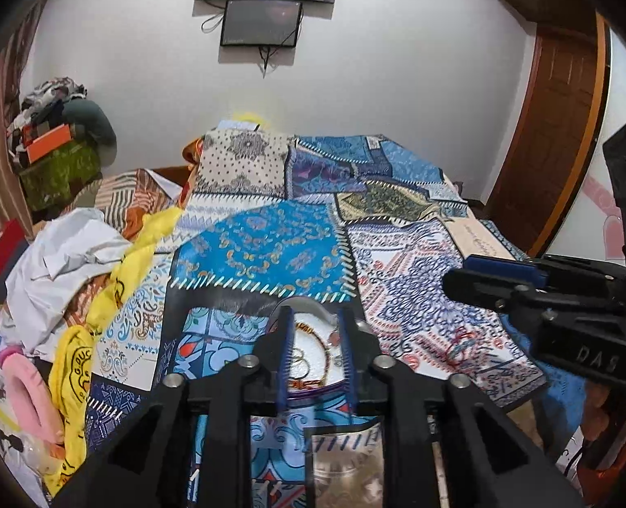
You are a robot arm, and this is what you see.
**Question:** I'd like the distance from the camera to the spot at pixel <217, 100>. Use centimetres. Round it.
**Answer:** 114 centimetres

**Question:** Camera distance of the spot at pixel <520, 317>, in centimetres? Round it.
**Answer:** 7 centimetres

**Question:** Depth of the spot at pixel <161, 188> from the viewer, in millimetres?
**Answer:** 778 millimetres

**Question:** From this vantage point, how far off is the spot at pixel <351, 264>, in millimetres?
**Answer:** 322 millimetres

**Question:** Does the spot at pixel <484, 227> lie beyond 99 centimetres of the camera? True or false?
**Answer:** False

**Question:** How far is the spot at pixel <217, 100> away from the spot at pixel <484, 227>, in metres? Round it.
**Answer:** 1.39 metres

